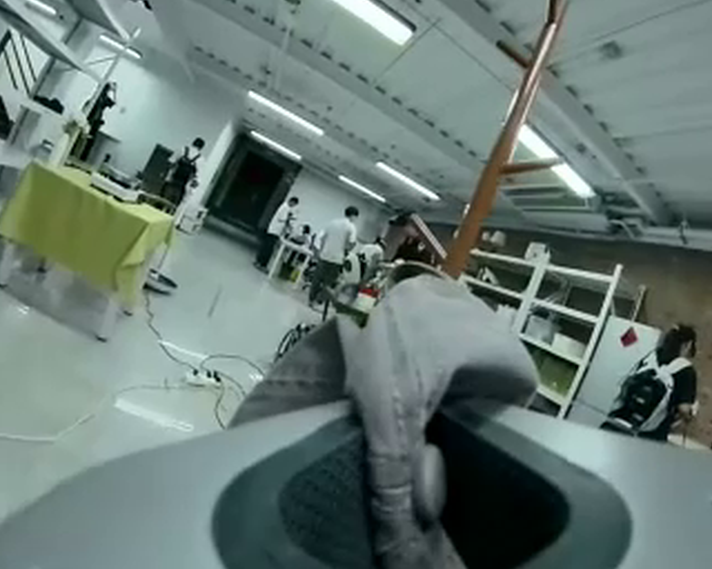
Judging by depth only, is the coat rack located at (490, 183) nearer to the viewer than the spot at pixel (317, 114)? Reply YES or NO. YES
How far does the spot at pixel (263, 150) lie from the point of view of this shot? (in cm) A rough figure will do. I'd estimate 497 cm.
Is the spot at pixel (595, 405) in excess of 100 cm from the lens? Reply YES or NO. YES
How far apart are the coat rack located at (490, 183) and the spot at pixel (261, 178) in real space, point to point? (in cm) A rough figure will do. About 540 cm.
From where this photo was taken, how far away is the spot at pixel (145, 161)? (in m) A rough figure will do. The camera is 4.39 m from the spot at pixel (145, 161).
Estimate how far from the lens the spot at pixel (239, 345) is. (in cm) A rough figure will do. 255 cm.
